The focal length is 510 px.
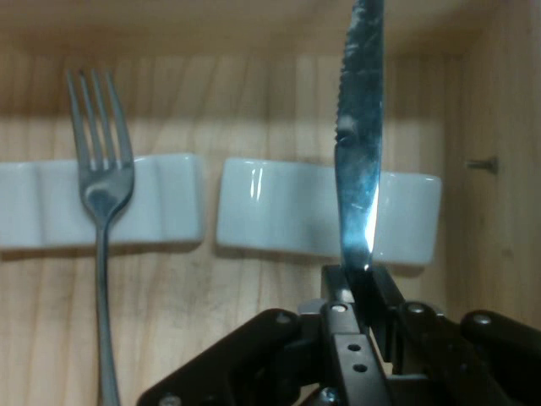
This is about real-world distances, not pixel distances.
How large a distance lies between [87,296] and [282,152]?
12.7cm

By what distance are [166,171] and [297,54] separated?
0.313 ft

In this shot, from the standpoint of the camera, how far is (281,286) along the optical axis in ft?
0.879

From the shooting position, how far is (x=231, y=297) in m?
0.268

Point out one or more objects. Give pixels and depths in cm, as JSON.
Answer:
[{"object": "fork", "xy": [100, 182], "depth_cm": 26.1}, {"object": "table knife", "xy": [359, 136], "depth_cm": 17.1}]

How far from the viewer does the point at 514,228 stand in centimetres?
22.2

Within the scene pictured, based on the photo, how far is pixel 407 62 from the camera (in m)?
0.282

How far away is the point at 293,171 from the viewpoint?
10.36 inches

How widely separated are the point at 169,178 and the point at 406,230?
0.124m

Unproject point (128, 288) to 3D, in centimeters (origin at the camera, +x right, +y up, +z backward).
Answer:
(-7.5, -4.5, -26.9)

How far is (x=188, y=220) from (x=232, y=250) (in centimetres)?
2.9

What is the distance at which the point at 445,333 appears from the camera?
0.119m

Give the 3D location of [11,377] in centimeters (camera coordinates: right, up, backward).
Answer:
(-13.4, -9.0, -26.6)

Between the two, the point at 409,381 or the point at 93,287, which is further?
the point at 93,287

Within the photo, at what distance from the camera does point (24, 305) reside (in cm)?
26.9

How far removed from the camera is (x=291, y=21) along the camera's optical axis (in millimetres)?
254
